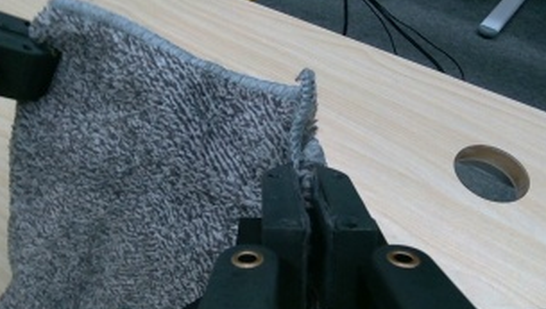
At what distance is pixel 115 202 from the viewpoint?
13.7 centimetres

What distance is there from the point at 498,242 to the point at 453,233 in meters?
0.03

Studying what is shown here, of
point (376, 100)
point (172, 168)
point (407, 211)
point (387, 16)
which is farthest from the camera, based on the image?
point (387, 16)

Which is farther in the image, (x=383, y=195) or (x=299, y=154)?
(x=383, y=195)

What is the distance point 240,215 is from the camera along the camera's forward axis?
0.10m

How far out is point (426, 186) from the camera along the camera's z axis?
0.856 ft

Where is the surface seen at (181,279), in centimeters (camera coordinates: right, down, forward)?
(-2.7, 3.7, 11.1)

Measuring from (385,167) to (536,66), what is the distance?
4.388 feet

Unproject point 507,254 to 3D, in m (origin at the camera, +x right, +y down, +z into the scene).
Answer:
(0.140, 0.060, 0.230)

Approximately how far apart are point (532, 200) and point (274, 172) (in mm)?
235

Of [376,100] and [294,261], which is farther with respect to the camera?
[376,100]

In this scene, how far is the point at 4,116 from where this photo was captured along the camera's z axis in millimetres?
303

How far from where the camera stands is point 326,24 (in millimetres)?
1456

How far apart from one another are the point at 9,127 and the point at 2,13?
193 mm

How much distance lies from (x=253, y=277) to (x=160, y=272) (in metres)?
0.07

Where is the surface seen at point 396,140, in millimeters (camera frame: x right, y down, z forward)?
(90, -10, 287)

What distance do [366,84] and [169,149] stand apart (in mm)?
233

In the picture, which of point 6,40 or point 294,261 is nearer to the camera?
point 294,261

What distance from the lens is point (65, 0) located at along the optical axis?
0.13 metres

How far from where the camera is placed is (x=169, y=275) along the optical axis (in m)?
0.12

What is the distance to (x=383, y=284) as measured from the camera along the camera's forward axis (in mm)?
64

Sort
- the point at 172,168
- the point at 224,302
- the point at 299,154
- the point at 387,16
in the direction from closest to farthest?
the point at 224,302 → the point at 299,154 → the point at 172,168 → the point at 387,16

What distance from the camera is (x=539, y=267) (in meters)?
0.23
